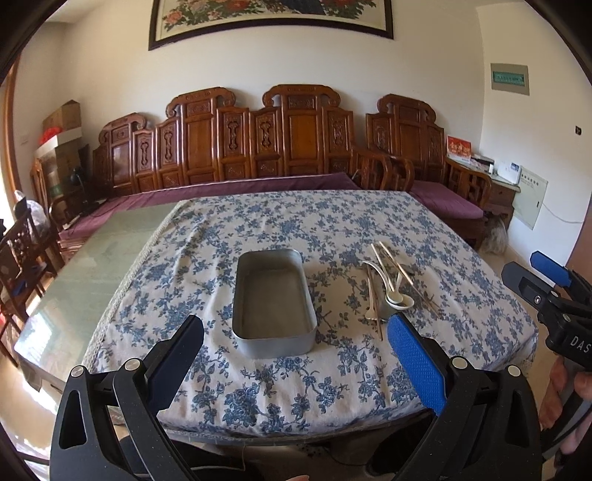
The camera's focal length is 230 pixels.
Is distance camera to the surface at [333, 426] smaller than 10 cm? No
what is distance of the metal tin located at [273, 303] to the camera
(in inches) The camera is 16.0 in from the metal tin located at [273, 303].
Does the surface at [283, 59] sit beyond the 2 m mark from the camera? No
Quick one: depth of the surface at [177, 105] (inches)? Maybe 46.6 in.
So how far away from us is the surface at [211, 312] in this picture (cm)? Roughly 38.3 cm from the viewpoint.
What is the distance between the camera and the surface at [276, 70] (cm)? About 116.7 cm.
